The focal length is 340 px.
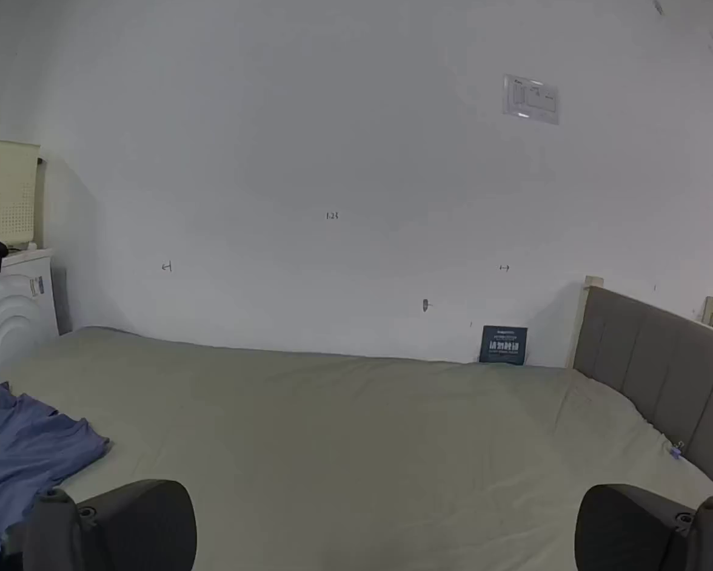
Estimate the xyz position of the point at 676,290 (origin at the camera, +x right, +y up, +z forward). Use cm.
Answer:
(140.0, 1.6, 107.3)

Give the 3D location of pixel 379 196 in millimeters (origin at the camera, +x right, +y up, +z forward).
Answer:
(72, 294, 1121)

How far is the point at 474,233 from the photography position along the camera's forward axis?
1.118 metres

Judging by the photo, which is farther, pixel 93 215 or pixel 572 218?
pixel 93 215

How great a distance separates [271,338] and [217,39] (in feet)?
3.870

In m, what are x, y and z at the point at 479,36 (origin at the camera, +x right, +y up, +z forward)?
(0.419, 0.925, 1.001)

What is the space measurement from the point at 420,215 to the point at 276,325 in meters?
0.628

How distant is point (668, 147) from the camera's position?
982 millimetres

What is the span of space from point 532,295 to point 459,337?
310mm

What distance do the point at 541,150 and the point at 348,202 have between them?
0.706 m

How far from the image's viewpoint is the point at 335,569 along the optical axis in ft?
1.133

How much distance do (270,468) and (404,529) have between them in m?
0.260

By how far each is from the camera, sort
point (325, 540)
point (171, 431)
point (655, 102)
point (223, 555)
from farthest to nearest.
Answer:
point (655, 102), point (171, 431), point (325, 540), point (223, 555)

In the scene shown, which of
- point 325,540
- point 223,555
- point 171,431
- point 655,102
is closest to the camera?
point 223,555

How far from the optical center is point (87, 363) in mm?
869

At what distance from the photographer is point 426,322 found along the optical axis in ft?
3.855

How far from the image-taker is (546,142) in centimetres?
104.6

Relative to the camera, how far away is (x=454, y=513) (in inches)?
17.53

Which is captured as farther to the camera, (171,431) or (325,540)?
(171,431)

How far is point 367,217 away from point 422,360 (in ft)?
1.756

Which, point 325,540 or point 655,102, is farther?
point 655,102

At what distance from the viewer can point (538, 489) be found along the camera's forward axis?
0.474 metres

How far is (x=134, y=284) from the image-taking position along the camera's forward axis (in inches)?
48.30
